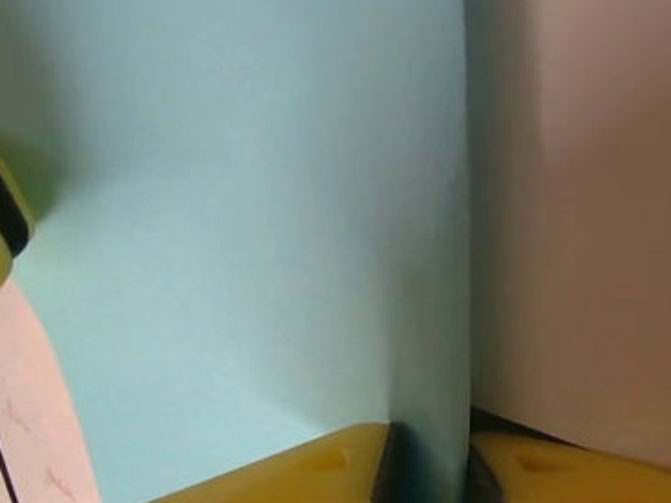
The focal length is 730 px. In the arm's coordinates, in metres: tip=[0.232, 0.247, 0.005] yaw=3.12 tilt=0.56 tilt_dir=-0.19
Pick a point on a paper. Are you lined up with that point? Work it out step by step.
Paper: at (206, 69)
Going straight down, the gripper lands at: (442, 456)
Offset right in the picture ~ -0.030 m
Offset up in the picture ~ 0.048 m
Picture right, in the arm's axes = (cos(yaw), sin(yaw)) = (cos(3.12), sin(3.12)) = (-1.000, 0.022)
Picture up, in the arm's axes = (-sin(yaw), cos(yaw)) = (-0.022, -1.000)
Move = offset right * picture right + offset up * picture up = -0.030 * (-1.000, 0.022) + 0.048 * (-0.022, -1.000) = (0.029, -0.049) m
New position = tip + move = (0.232, 0.247) + (0.029, -0.049) = (0.261, 0.198) m
Length of the move = sqrt(0.029**2 + (-0.049)**2) = 0.057 m
Lined up (within 0.02 m)? 0.057 >= 0.02, so no
